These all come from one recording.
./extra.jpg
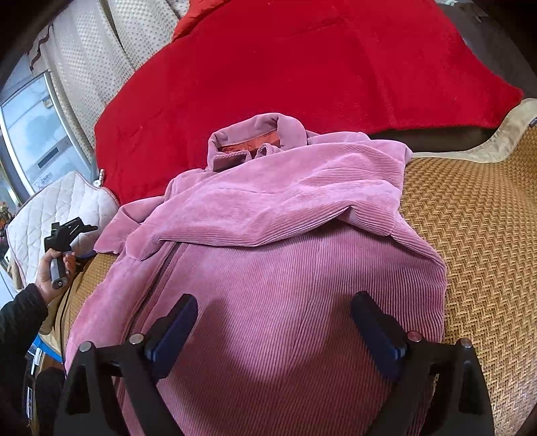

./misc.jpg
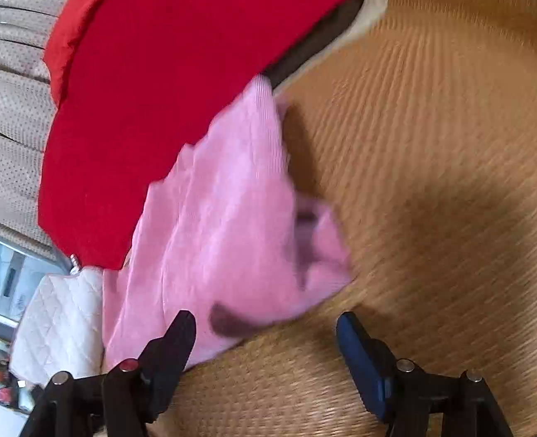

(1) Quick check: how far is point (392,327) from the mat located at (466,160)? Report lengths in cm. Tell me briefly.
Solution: A string stretched from point (392,327) to the mat located at (466,160) would measure 10.9 centimeters.
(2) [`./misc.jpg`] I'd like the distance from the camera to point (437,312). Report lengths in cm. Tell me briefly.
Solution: The camera sees point (437,312) at a depth of 10.2 centimeters.
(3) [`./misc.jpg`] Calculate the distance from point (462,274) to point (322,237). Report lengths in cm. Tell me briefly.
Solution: Going straight from point (462,274) to point (322,237) covers 9.5 centimeters.
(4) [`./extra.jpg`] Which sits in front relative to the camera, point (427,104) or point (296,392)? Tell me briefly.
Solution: For point (427,104) versus point (296,392), closer to the camera is point (296,392).
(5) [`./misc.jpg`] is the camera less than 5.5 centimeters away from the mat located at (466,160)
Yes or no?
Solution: No.
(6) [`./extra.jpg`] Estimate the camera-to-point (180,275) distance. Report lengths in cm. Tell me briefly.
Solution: The camera sees point (180,275) at a depth of 16.2 centimeters.
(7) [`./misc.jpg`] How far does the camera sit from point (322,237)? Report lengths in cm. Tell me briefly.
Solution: Seen from the camera, point (322,237) lies at a depth of 17.1 centimeters.
